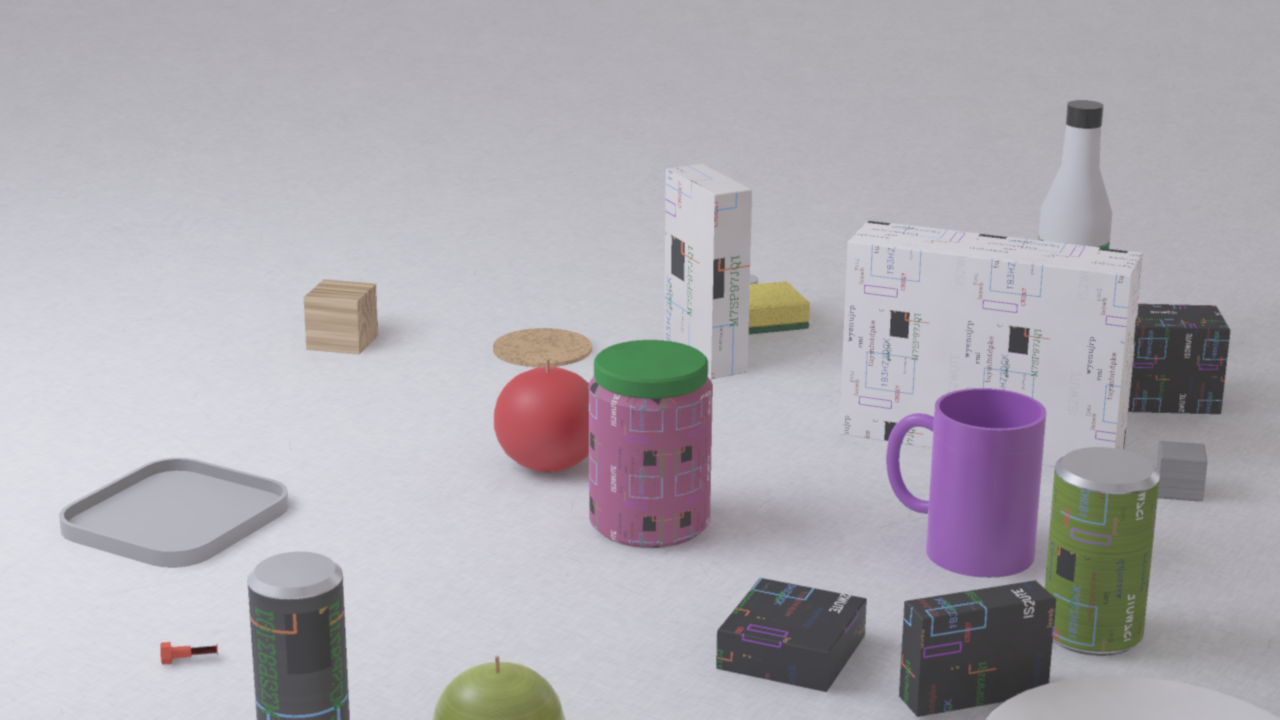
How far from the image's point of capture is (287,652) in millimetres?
1194

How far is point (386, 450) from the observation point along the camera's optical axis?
1692mm

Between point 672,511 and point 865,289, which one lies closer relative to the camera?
point 672,511

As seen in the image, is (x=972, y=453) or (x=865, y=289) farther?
(x=865, y=289)

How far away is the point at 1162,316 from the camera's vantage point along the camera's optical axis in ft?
5.810

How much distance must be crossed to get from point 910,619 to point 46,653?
55.3 cm

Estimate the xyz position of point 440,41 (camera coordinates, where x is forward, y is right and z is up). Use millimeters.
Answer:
(3026, -280, 448)

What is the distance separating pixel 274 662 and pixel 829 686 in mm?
357

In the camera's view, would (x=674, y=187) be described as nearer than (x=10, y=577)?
No

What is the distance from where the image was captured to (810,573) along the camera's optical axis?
4.917 feet

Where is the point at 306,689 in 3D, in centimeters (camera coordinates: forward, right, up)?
(120.3, -18.6, -18.4)

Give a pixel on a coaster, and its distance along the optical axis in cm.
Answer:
[542, 347], 189.5 cm

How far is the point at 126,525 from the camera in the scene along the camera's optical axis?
155.6 centimetres

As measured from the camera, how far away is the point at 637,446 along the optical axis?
1.500 meters

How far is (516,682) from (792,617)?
9.11 inches

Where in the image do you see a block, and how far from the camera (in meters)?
[1182,470], 1.606 meters

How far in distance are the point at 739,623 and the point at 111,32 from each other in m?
1.986

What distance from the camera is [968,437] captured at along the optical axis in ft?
4.796

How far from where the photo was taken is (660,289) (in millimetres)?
2052
